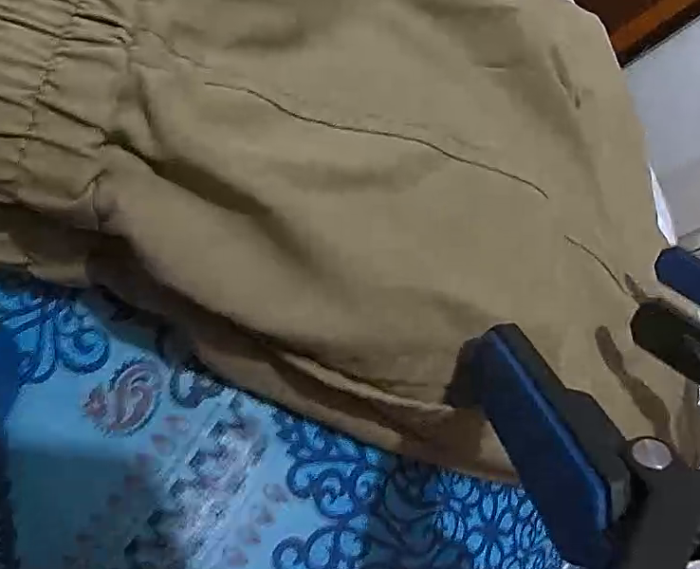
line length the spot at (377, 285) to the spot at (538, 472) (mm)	48
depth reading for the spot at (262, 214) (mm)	105
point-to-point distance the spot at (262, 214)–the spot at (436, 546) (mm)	90
